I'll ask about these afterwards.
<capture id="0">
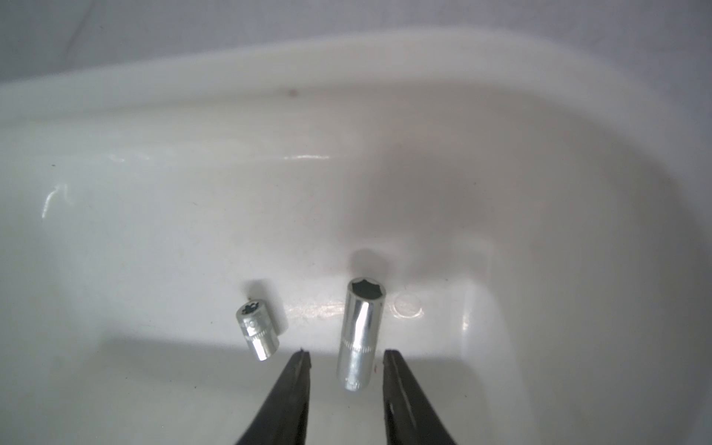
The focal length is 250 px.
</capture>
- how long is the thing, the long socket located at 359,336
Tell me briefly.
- Looks like 4.9 cm.
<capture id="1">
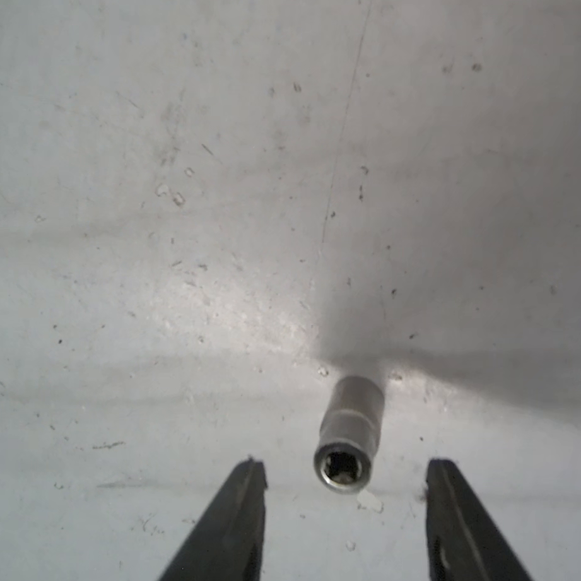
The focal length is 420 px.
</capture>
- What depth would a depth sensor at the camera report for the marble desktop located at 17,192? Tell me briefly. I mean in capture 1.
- Its depth is about 12.5 cm.
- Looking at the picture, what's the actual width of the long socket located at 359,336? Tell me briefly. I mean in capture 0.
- It's about 1.6 cm across.
